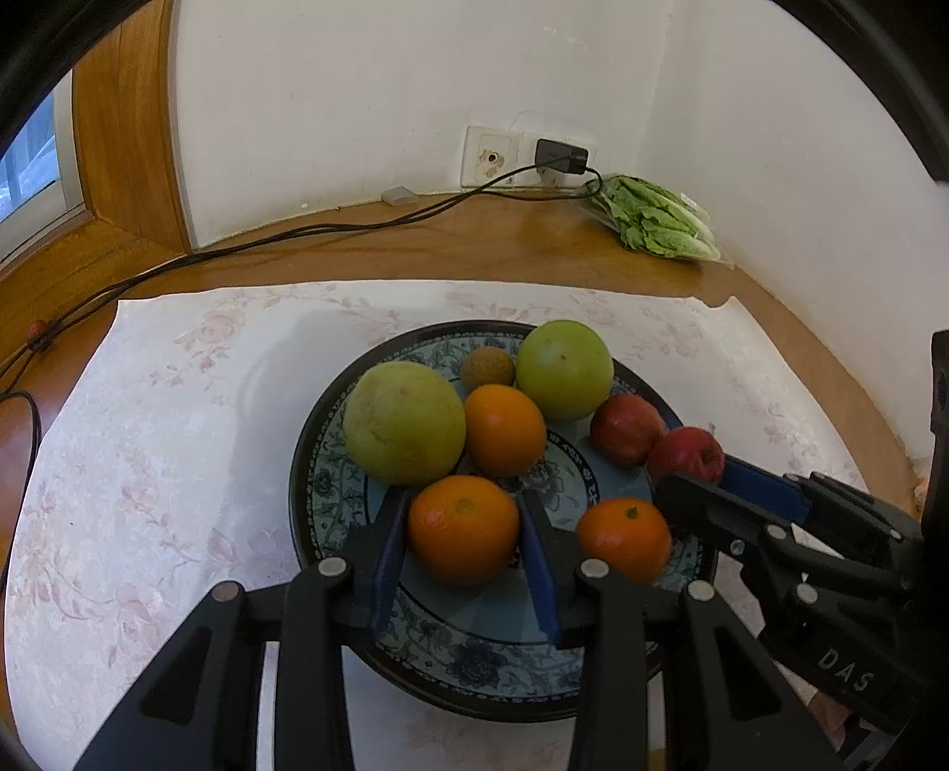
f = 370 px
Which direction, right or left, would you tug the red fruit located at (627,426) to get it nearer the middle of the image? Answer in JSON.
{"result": "left"}

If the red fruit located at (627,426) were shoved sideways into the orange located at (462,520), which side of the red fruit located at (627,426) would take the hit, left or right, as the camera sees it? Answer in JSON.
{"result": "left"}

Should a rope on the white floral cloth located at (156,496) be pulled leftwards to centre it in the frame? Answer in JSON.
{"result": "no"}

